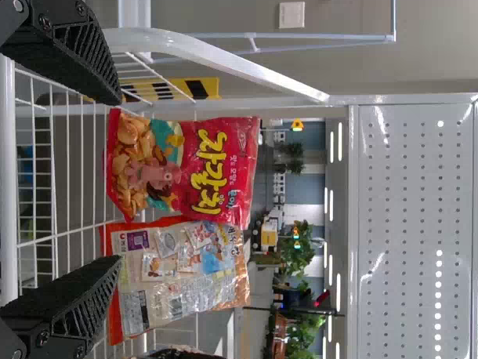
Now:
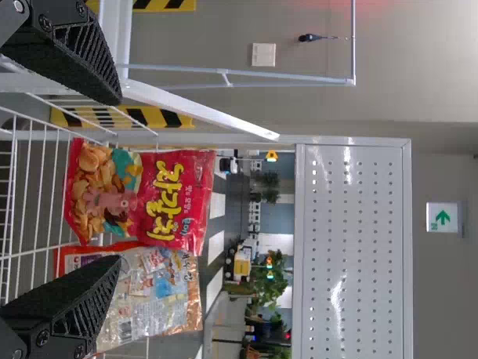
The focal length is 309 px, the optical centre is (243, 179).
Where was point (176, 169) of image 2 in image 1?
[219, 138]
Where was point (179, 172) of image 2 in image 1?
[222, 140]
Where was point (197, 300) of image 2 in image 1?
[245, 275]
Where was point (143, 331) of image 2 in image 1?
[193, 307]
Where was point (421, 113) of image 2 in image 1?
[468, 69]
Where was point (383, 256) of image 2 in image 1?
[449, 226]
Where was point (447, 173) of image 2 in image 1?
out of view
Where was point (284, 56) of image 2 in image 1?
[313, 14]
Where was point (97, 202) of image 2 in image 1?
[139, 176]
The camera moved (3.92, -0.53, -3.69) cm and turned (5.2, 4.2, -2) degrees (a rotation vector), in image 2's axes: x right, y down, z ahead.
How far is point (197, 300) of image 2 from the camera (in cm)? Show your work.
In image 1: (245, 275)
Lens distortion: small
With the camera's turn undone = (245, 275) rotated by (-5.2, -4.2, 2) degrees = (218, 307)
Parallax in x = 218 - 197 = 21 px
Pixels from centre = 218 - 243 = -25 px
Depth = (focal length × move right - pixels from centre × move ahead) / parallax = (309 × 3.92 - (-25) × (-3.69)) / 21 = (1211.28 - 92.25) / 21 = 1119.03 / 21 = 53.3 cm
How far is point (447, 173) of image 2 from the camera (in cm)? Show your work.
In image 1: out of view, so can't triangulate
Depth ≈ 225.1 cm
